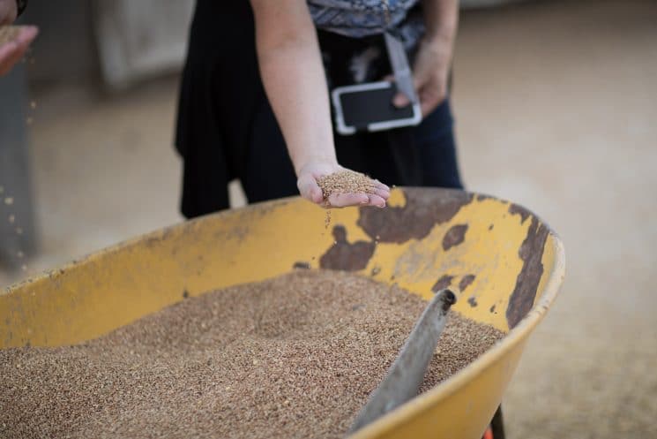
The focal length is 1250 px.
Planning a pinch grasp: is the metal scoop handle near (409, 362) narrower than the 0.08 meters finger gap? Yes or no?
yes
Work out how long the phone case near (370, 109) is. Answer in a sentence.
Physically, the phone case near (370, 109) is about 0.14 meters in length.
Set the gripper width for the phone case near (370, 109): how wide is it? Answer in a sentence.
The real width of the phone case near (370, 109) is roughly 0.08 meters.
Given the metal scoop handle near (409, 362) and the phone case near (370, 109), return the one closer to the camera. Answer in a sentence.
Looking at the metal scoop handle near (409, 362) and the phone case near (370, 109), what sits nearer the lens is the metal scoop handle.
